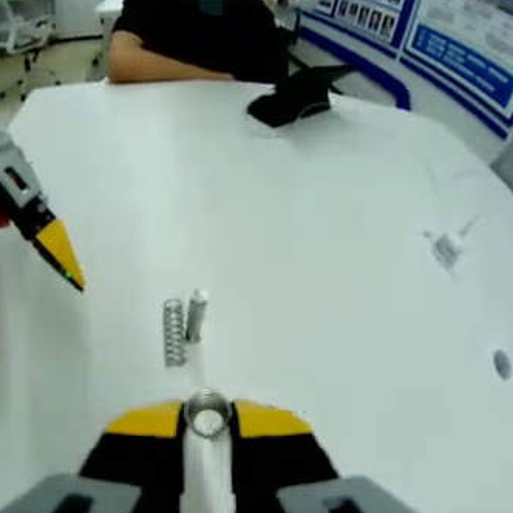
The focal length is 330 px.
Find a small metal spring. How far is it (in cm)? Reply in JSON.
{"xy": [175, 342], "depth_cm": 24.1}
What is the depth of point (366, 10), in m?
2.212
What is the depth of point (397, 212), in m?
0.408
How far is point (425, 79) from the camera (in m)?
1.841
